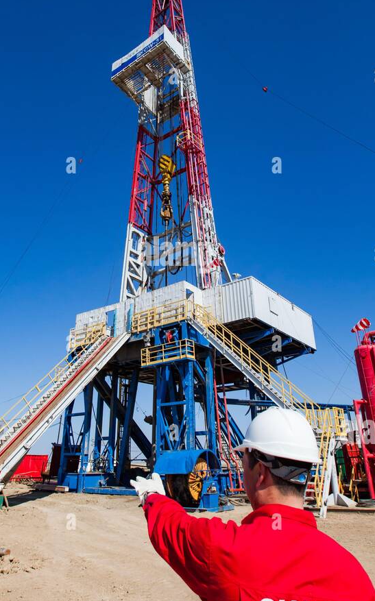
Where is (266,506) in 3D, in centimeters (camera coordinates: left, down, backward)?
(-31, 82, -182)

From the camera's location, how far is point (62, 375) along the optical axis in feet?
59.3

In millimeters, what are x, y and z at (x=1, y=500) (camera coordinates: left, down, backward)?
(5589, 5997, -13378)

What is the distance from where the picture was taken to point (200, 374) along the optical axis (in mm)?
18643

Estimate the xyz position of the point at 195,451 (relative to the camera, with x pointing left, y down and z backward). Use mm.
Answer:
(-204, 4319, -12863)

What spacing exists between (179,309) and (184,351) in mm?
1988

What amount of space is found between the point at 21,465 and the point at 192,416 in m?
18.2

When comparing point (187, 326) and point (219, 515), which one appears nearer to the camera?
point (219, 515)

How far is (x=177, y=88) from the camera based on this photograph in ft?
90.1

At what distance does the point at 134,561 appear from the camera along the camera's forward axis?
8474 millimetres

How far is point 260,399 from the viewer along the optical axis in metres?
20.6

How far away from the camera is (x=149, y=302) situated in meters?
20.5

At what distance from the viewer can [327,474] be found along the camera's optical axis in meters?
13.3

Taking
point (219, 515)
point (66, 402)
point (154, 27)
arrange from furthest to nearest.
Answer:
point (154, 27), point (66, 402), point (219, 515)

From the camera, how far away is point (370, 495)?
15.8 metres

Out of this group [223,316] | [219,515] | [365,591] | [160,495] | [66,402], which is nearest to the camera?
[365,591]

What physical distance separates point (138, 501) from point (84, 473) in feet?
11.6

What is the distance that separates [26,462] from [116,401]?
467 inches

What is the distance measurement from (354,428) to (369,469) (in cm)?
162

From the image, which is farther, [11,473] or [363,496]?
[363,496]

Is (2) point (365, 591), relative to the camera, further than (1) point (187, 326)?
No

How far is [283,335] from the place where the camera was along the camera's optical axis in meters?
20.2

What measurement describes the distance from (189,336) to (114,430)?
302 inches
